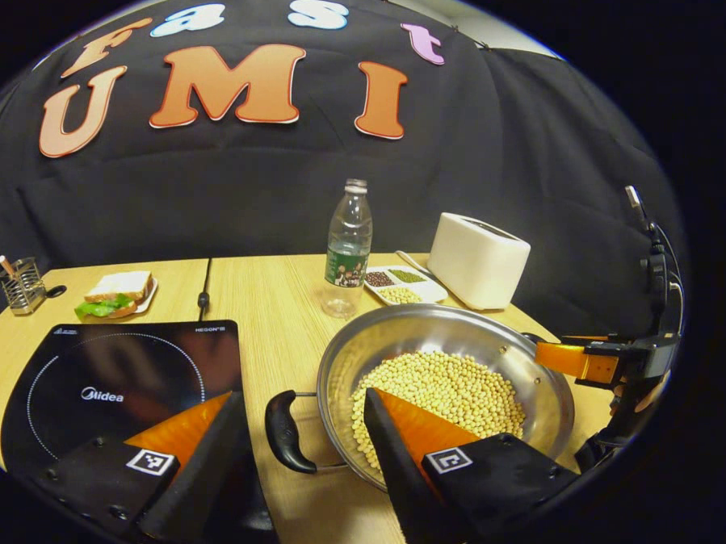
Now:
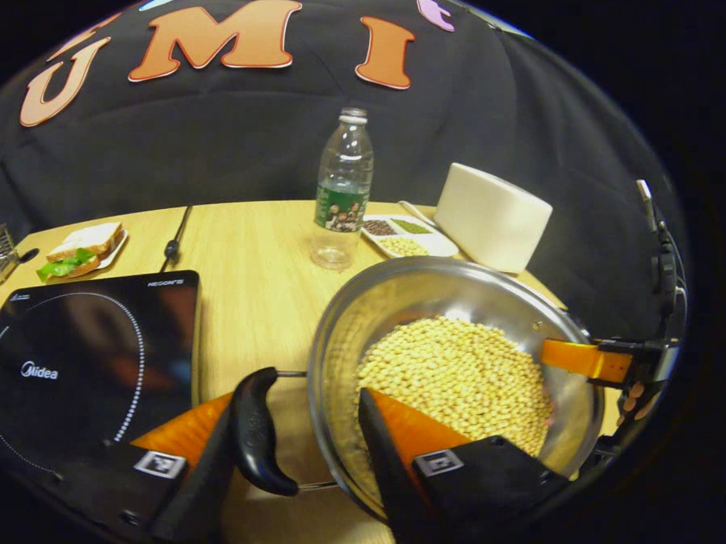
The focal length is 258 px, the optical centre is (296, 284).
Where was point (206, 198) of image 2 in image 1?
[225, 251]
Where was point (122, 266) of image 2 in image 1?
[156, 312]
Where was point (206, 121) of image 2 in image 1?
[225, 180]
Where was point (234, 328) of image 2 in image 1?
[265, 366]
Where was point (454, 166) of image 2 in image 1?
[443, 216]
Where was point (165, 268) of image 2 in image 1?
[201, 316]
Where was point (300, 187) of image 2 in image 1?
[309, 241]
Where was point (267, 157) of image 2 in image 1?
[280, 215]
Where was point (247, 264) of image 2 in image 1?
[270, 314]
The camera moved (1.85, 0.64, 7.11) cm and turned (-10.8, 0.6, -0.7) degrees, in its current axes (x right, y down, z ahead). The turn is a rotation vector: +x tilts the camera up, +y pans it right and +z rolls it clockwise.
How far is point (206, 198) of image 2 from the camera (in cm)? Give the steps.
In image 1: (225, 251)
Lens distortion: too large to triangulate
Depth ≈ 53.2 cm
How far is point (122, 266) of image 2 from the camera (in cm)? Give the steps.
In image 1: (156, 312)
Lens distortion: too large to triangulate
Depth ≈ 31.8 cm
